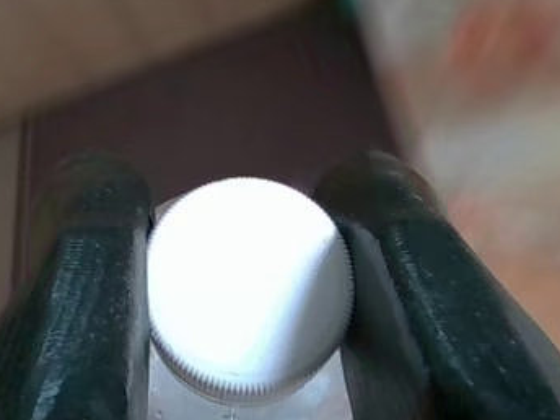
Along the camera's viewing axis, the small white-capped bottle at (248, 292) is 81 mm out.
Along the camera's viewing axis, the point at (415, 119) is 246 mm out.
Along the camera's viewing axis, the point at (474, 137) is 235 mm out.
Along the camera's viewing axis, the point at (420, 41) is 260 mm out.
Along the camera's viewing axis, the point at (518, 116) is 234 mm out.
Along the camera's viewing axis, the point at (531, 75) is 240 mm out.
